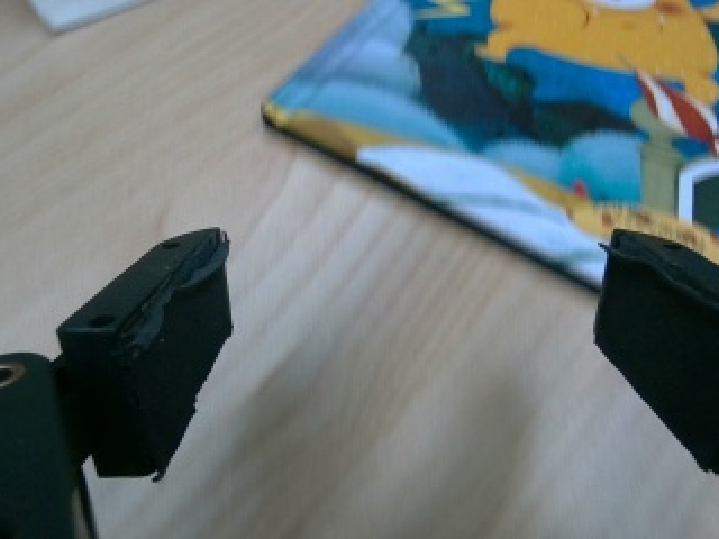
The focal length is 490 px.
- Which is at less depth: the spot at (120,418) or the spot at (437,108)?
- the spot at (120,418)
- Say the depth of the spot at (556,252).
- ~134 mm
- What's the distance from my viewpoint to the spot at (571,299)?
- ~128 mm
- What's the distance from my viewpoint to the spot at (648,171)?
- ~148 mm
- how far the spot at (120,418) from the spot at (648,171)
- ~155 mm
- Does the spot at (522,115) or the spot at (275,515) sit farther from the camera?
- the spot at (522,115)
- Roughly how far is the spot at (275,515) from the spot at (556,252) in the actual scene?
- ~97 mm
